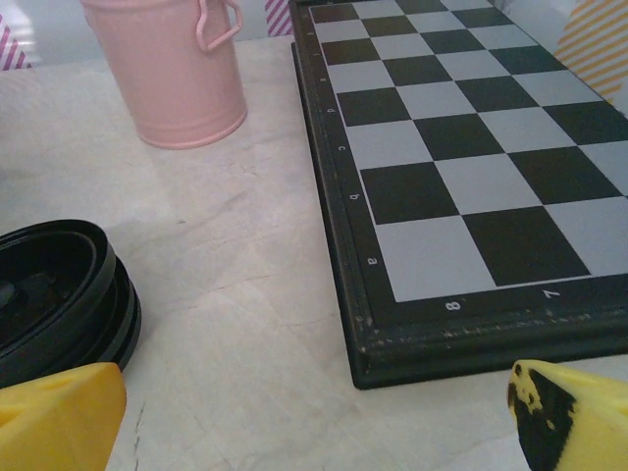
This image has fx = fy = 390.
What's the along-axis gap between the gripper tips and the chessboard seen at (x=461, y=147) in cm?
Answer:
About 14.3 centimetres along the axis.
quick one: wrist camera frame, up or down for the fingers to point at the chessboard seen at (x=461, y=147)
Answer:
Up.
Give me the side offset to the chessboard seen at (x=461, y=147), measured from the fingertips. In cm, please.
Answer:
Looks like 8.1 centimetres to the right.
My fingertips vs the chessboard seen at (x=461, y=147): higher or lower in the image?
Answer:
The fingertips are lower in the image.
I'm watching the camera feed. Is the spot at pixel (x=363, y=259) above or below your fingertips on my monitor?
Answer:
In the frame, the spot at pixel (x=363, y=259) is above the fingertips.
